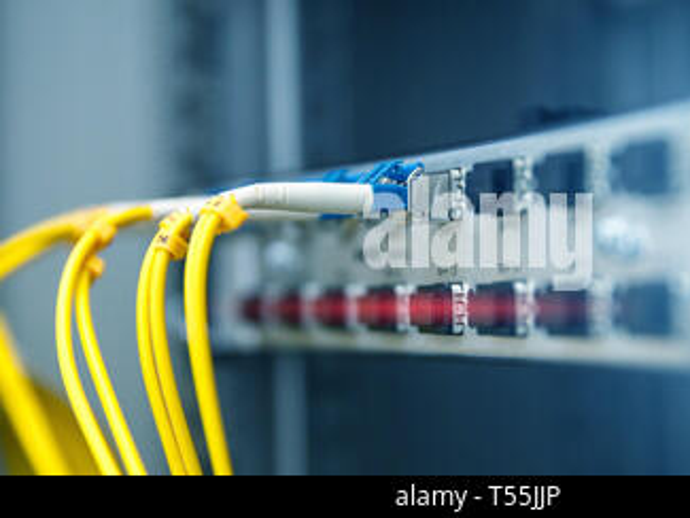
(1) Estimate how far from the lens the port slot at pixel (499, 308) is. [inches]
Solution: 11.1 in
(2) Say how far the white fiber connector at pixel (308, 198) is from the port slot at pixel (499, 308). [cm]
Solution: 5.1 cm
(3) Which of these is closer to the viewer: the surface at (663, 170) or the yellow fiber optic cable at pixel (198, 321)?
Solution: the yellow fiber optic cable at pixel (198, 321)
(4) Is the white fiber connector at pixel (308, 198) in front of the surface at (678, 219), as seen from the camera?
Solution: yes
